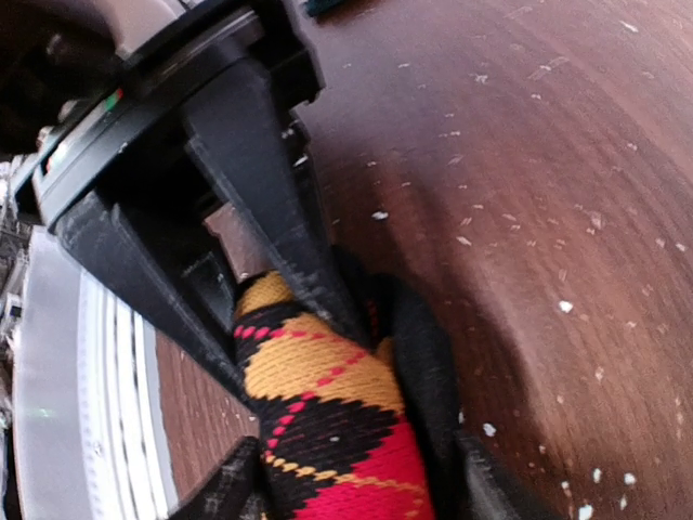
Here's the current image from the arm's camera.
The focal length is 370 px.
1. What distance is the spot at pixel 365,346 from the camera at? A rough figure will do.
Approximately 8 centimeters.
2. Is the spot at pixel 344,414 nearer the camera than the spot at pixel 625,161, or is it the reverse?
The spot at pixel 344,414.
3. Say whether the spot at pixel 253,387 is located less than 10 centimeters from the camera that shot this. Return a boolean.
True
